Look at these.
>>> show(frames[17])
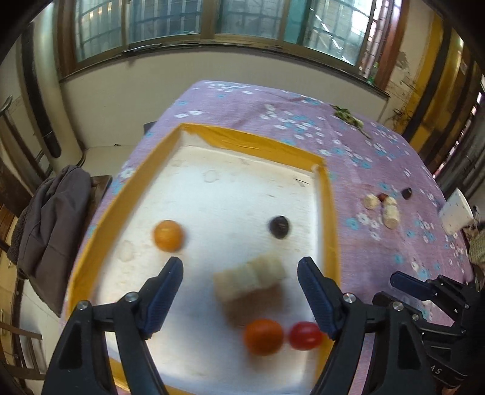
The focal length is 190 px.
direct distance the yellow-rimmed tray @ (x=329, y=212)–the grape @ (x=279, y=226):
2.6 in
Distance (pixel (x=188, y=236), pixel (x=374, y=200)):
11.0 in
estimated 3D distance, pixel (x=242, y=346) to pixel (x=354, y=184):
11.9 in
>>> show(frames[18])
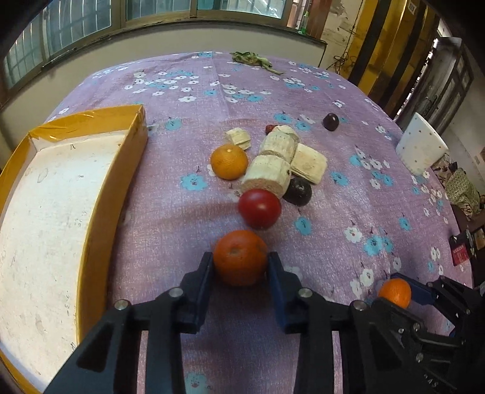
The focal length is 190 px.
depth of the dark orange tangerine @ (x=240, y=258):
4.0 in
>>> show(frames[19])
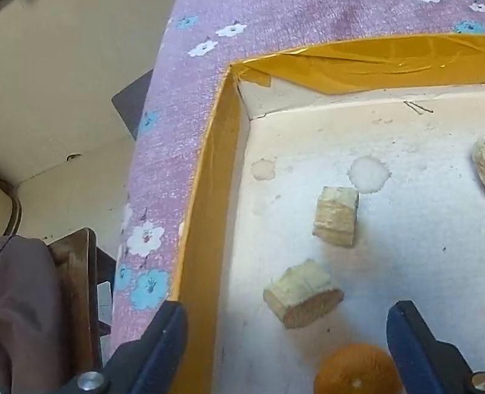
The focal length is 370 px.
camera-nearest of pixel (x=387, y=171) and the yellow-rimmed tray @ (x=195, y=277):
the yellow-rimmed tray @ (x=195, y=277)
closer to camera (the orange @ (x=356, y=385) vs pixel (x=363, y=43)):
the orange @ (x=356, y=385)
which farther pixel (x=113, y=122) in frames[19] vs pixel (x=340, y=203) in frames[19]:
pixel (x=113, y=122) in frames[19]
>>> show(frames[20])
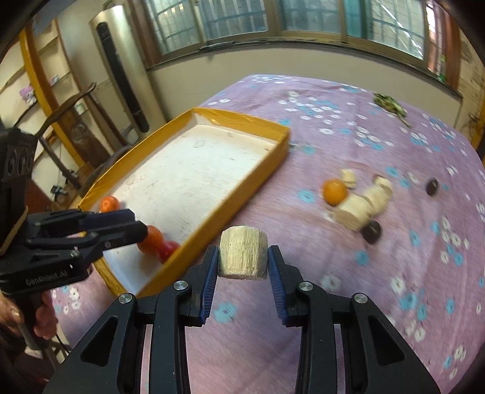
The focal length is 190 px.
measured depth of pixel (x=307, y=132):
12.2 in
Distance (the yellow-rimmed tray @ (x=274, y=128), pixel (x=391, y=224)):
8.7 in
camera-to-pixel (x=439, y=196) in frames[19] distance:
6.4 in
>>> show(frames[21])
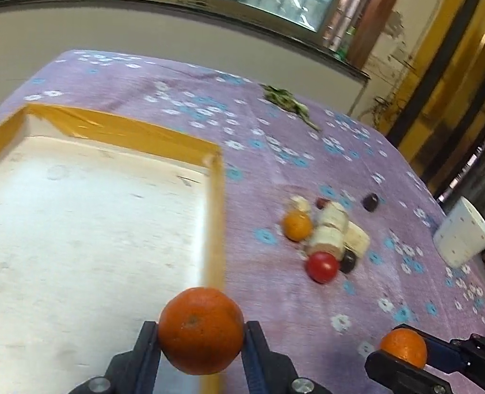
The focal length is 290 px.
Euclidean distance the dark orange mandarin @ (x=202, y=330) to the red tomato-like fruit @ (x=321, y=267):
7.4 in
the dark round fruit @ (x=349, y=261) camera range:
11.5 in
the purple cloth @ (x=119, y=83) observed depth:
16.8 in
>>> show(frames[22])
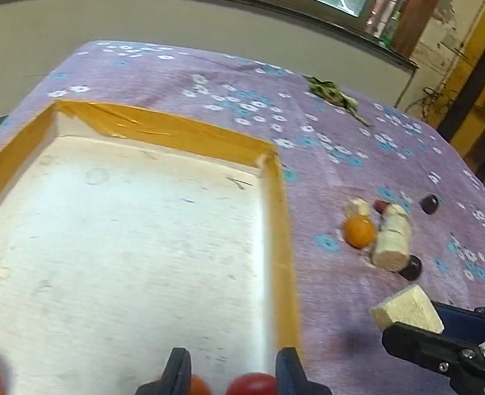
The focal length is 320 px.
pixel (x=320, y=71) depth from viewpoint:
52.2 in
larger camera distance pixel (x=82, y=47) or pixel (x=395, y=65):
pixel (x=395, y=65)
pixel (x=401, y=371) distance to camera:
8.1 in
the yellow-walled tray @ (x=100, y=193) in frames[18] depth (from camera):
3.9 in
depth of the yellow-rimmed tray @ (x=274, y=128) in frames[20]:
10.9 in
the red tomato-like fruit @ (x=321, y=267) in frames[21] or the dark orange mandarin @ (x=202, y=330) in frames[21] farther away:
the red tomato-like fruit
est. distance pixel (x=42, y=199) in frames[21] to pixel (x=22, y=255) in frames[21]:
2.5 in
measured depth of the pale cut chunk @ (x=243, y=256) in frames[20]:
4.0 in
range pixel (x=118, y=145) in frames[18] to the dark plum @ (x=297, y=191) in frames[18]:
7.9 in
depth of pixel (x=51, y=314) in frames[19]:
19.8 in
